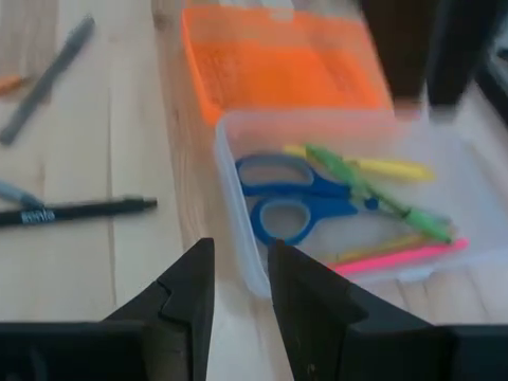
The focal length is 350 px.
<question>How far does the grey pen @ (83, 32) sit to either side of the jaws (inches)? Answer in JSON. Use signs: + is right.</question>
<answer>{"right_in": -4.9}</answer>
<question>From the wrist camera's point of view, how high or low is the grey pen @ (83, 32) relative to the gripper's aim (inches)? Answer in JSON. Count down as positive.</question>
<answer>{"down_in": -3.3}</answer>
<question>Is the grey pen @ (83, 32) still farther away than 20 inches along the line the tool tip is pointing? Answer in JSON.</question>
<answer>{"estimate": false}</answer>
